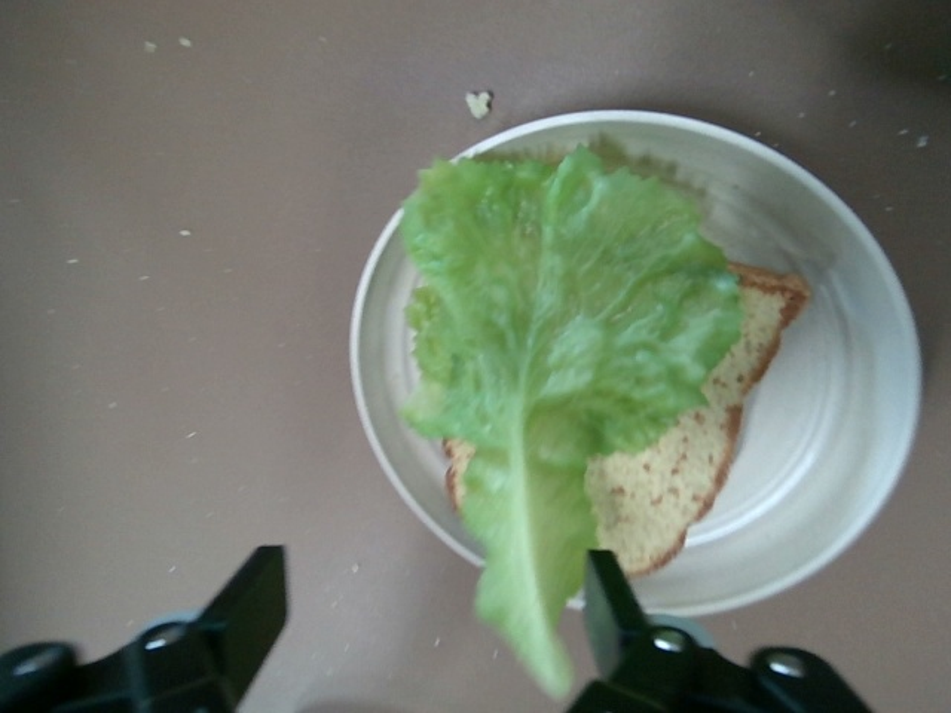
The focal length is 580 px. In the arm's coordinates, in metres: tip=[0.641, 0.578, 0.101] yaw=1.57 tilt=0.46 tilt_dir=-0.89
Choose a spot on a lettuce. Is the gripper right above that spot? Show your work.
Lettuce: at (563, 342)
Where the gripper would land: (494, 479)
Offset right in the picture ≈ 0.021 m
Offset up in the picture ≈ 0.051 m
Picture right, in the arm's axes = (cos(yaw), sin(yaw)) = (cos(1.57), sin(1.57)) = (0.001, 1.000)
Picture up, in the arm's axes = (-sin(yaw), cos(yaw)) = (-1.000, 0.001)
Move = offset right · picture right + offset up · picture up = 0.021 · (0.001, 1.000) + 0.051 · (-1.000, 0.001) = (-0.051, 0.021) m
Target = tip + move = (0.641, 0.578) + (-0.051, 0.021) = (0.590, 0.599) m
Length of the move = √((-0.051)² + 0.021²) = 0.055 m
Lined up (within 0.02 m)? 0.055 ≥ 0.02, so no
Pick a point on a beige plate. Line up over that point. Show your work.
Beige plate: at (831, 446)
Where the gripper would land: (494, 479)
Offset right in the picture ≈ 0.111 m
Offset up in the picture ≈ 0.010 m
Picture right, in the arm's axes = (cos(yaw), sin(yaw)) = (cos(1.57), sin(1.57)) = (0.001, 1.000)
Picture up, in the arm's axes = (-sin(yaw), cos(yaw)) = (-1.000, 0.001)
Move = offset right · picture right + offset up · picture up = 0.111 · (0.001, 1.000) + 0.010 · (-1.000, 0.001) = (-0.010, 0.111) m
Target = tip + move = (0.641, 0.578) + (-0.010, 0.111) = (0.631, 0.689) m
Length of the move = √((-0.010)² + 0.111²) = 0.111 m
Already lined up (within 0.02 m)? 0.111 ≥ 0.02, so no
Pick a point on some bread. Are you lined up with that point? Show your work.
Bread: at (669, 476)
Where the gripper would land: (494, 479)
Offset right in the picture ≈ 0.059 m
Offset up in the picture ≈ -0.007 m
Picture right, in the arm's axes = (cos(yaw), sin(yaw)) = (cos(1.57), sin(1.57)) = (0.001, 1.000)
Picture up, in the arm's axes = (-sin(yaw), cos(yaw)) = (-1.000, 0.001)
Move = offset right · picture right + offset up · picture up = 0.059 · (0.001, 1.000) + (-0.007) · (-1.000, 0.001) = (0.007, 0.059) m
Target = tip + move = (0.641, 0.578) + (0.007, 0.059) = (0.648, 0.637) m
Length of the move = √(0.007² + 0.059²) = 0.059 m
Lined up (within 0.02 m)? 0.059 ≥ 0.02, so no
